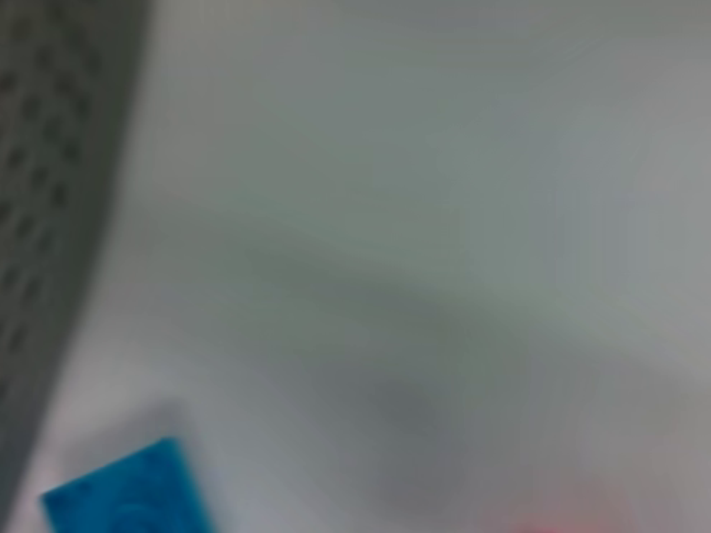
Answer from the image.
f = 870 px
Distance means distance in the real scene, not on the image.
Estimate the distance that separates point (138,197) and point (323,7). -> 0.068 meters
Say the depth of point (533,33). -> 0.224 meters
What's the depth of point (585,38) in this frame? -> 0.223 meters
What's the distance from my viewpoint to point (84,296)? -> 0.206 meters
